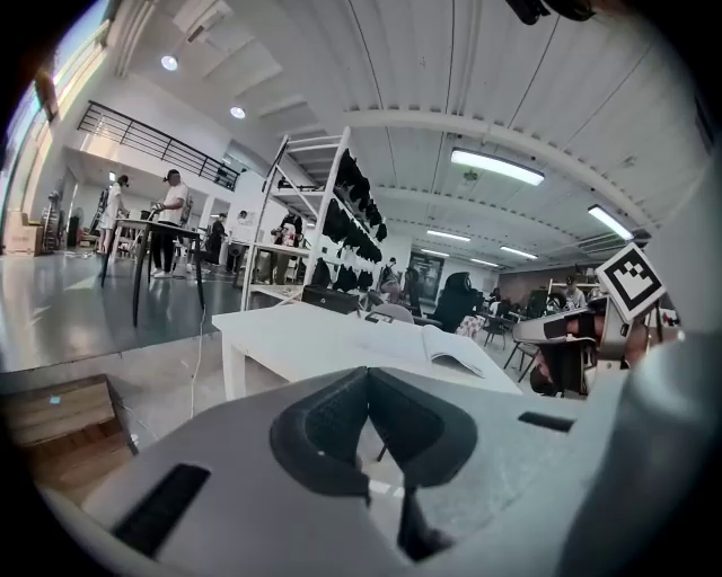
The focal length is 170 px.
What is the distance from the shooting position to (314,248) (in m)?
1.028

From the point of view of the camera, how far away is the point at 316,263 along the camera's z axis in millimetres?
1069

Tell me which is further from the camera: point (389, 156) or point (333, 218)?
point (389, 156)

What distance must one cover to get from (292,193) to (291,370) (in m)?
1.260

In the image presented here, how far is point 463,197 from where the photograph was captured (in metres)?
2.920

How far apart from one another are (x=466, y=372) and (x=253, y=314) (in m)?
0.625

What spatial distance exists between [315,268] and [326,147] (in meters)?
0.936

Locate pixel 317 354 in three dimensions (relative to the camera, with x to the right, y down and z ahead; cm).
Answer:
(-10.2, 15.2, 34.9)

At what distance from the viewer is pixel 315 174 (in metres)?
1.497

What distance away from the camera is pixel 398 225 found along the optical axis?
179.17 inches

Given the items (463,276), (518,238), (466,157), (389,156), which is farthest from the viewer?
(518,238)

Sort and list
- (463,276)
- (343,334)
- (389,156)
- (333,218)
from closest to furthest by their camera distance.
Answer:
(343,334)
(333,218)
(463,276)
(389,156)

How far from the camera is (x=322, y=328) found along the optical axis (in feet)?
1.649

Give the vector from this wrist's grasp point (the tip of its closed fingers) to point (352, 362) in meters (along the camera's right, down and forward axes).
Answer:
(-0.033, 0.113, 0.236)

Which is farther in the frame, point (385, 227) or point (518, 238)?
point (518, 238)

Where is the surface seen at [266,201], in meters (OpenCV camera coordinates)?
(-0.763, -0.659, 1.149)

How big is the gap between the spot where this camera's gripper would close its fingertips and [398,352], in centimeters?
36.5

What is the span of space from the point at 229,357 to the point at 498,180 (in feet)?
11.617

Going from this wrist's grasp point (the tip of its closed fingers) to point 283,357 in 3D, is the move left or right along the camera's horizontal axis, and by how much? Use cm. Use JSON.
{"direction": "left", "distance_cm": 16.9}

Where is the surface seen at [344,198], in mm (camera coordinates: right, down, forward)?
(-183, -803, 1480)

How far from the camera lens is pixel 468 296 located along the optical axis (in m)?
1.156

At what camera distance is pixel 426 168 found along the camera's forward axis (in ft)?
7.825

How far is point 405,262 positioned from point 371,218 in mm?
2705

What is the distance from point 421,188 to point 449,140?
56.98 inches

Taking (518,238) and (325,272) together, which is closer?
(325,272)

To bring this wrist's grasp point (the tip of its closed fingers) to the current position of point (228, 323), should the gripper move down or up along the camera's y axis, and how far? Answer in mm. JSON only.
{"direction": "down", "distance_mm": 48}

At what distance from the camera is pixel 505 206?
263.0cm
